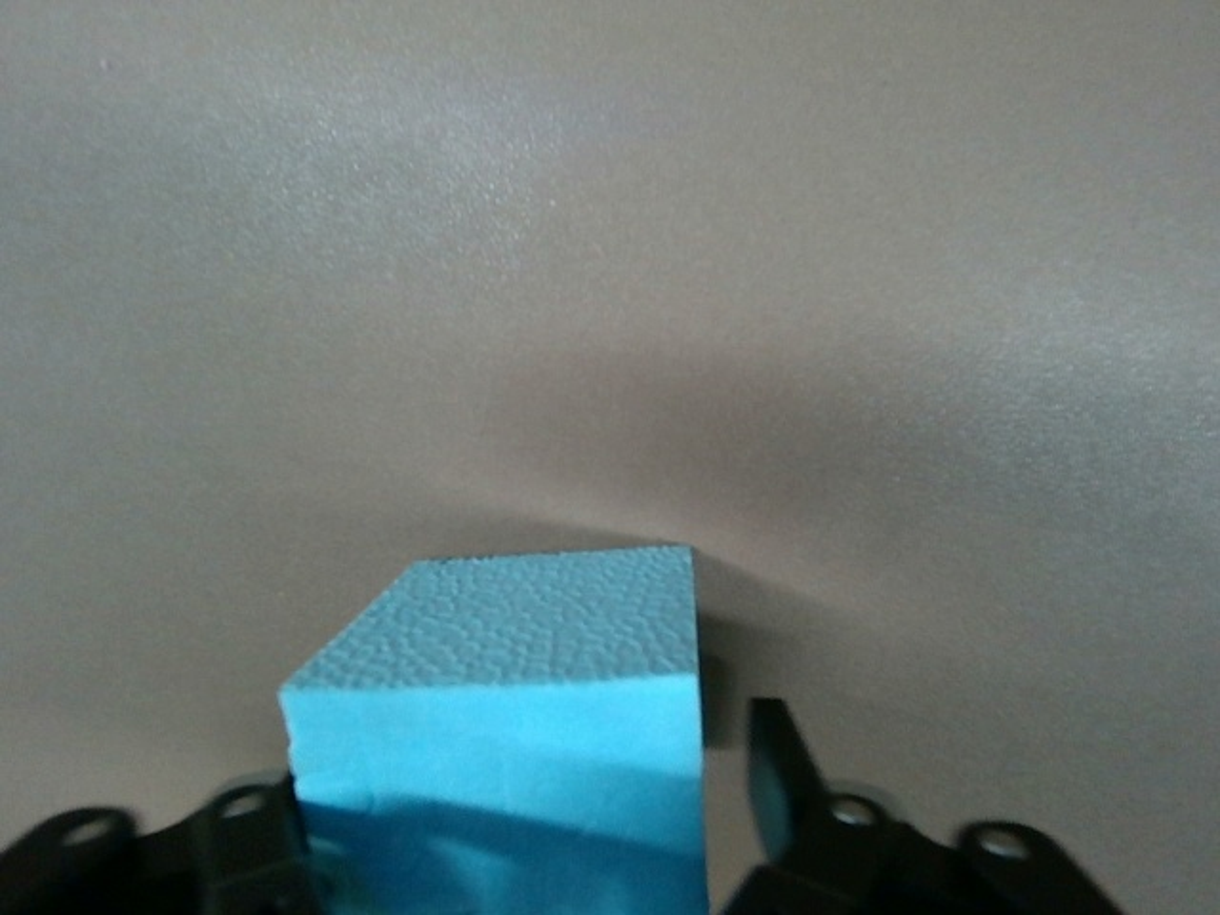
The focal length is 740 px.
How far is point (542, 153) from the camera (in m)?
0.139
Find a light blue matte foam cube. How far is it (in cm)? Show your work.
Pixel: (498, 752)
Edge pixels: (290, 744), (699, 730)
Size in the image = sqrt((699 - 290)^2 + (744 - 730)^2) = 409 px
Physical size: about 5.6 cm
Distance = focal length * physical size / size in the image = 740 * 5.6 / 409 = 10.1 cm
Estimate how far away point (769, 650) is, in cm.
15.6
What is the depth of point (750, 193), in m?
0.138
